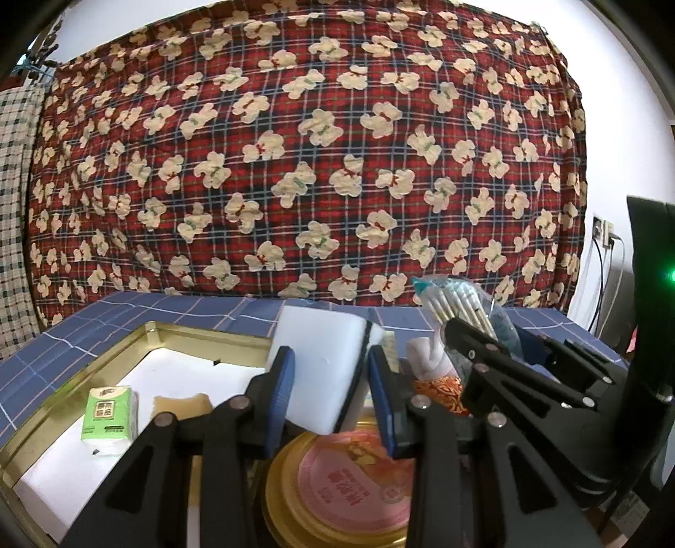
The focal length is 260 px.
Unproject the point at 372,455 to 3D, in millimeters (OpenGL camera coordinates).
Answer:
(25, -99, -128)

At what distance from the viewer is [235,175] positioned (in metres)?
0.408

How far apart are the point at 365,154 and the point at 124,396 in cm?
48.6

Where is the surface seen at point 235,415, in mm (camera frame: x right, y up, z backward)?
(-30, -40, -71)

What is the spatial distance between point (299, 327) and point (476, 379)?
8.5 cm

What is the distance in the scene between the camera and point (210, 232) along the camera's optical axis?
44.8 centimetres

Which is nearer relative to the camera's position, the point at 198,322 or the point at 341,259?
the point at 198,322

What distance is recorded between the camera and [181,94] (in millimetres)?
357

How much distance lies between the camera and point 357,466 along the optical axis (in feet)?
0.398

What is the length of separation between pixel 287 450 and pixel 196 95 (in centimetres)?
59.5

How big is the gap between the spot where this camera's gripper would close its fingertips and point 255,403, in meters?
0.058

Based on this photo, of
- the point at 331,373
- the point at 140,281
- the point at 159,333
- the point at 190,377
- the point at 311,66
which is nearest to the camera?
the point at 331,373

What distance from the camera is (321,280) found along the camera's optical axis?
0.497m

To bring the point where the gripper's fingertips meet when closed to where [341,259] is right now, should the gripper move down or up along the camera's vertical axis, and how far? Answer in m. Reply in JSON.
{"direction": "up", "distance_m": 0.088}

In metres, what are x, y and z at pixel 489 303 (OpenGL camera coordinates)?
(0.111, -0.011, -0.155)

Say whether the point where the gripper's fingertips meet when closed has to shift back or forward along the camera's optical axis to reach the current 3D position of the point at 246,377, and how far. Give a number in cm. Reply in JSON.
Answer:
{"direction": "forward", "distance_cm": 12.9}

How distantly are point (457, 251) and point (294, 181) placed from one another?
1.168ft

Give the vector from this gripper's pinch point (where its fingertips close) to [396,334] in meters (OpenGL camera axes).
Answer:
(0.106, -0.038, -0.267)

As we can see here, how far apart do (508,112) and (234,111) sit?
0.597m

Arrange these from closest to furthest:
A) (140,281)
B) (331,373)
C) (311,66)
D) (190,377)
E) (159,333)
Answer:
1. (331,373)
2. (190,377)
3. (159,333)
4. (311,66)
5. (140,281)

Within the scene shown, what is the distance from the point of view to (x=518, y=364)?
91mm

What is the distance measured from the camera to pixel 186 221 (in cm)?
43.7

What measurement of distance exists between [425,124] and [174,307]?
0.599 metres

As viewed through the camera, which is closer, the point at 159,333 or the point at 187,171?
the point at 159,333

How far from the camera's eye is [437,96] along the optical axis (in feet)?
1.202

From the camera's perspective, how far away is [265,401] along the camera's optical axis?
0.262 ft

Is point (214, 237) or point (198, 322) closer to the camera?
point (198, 322)
